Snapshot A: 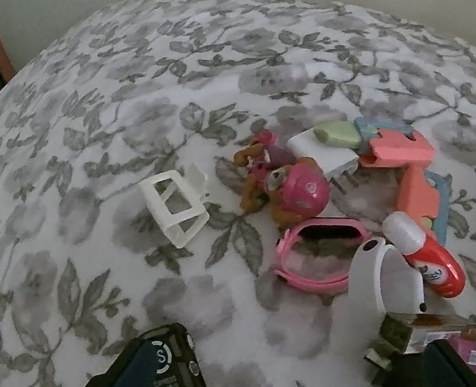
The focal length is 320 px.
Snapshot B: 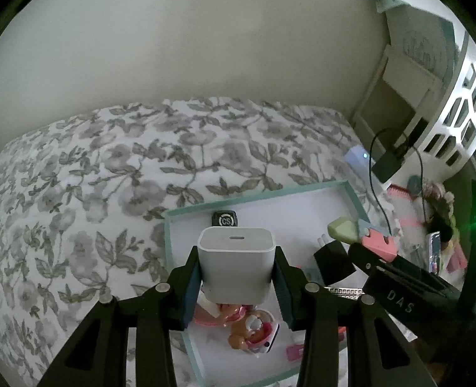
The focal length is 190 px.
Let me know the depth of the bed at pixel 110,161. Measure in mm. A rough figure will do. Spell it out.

Two hundred ninety-three millimetres

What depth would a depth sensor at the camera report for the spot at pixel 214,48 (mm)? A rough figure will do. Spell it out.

Three hundred sixty-one millimetres

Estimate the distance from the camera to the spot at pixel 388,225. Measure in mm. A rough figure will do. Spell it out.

Two hundred ninety millimetres

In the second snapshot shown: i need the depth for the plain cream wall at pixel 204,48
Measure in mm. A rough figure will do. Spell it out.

Three hundred fifty-nine millimetres

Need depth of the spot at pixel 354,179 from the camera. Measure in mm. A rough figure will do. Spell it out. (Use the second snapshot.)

Three hundred thirty-nine millimetres

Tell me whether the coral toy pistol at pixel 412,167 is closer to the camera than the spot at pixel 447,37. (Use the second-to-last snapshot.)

Yes

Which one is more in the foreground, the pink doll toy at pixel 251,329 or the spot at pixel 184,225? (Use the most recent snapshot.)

The pink doll toy at pixel 251,329

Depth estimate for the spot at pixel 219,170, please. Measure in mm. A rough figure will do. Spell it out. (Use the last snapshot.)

Three hundred three millimetres

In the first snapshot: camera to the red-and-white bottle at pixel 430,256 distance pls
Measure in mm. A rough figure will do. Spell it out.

One hundred sixty millimetres

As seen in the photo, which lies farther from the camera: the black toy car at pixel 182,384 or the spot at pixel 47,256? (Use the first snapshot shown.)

The spot at pixel 47,256

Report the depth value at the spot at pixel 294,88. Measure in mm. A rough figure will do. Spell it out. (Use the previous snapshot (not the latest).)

Three hundred twelve millimetres

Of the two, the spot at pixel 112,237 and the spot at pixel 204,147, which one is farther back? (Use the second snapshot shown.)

The spot at pixel 204,147

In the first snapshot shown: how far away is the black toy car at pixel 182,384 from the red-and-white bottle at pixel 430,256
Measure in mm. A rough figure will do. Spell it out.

One hundred sixty-four millimetres

